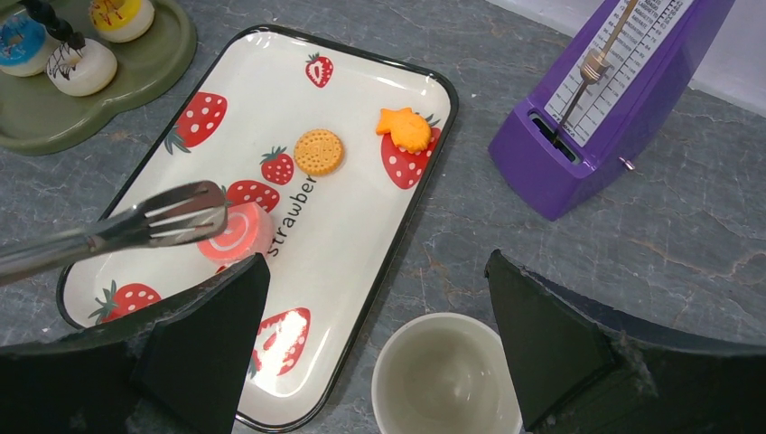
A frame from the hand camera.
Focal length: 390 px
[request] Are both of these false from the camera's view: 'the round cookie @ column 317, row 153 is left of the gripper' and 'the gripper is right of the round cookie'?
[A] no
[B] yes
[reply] A
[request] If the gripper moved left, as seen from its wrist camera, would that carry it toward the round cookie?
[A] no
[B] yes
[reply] B
